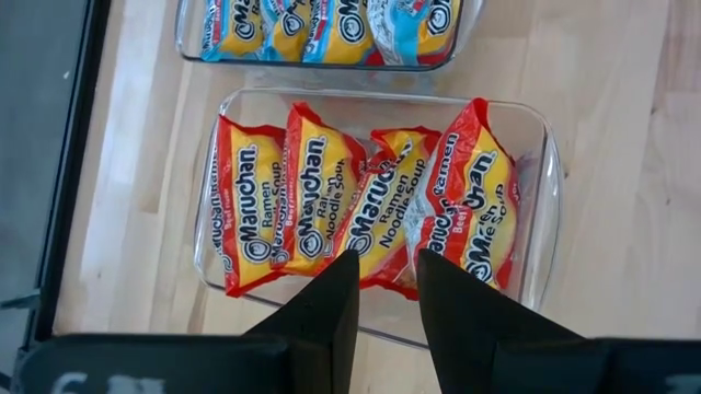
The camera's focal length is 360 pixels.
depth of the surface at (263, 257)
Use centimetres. 27.1 centimetres.
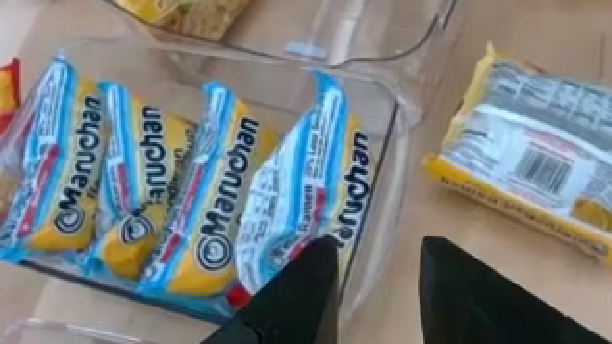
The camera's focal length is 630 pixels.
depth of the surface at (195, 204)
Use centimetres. 35.6 centimetres.
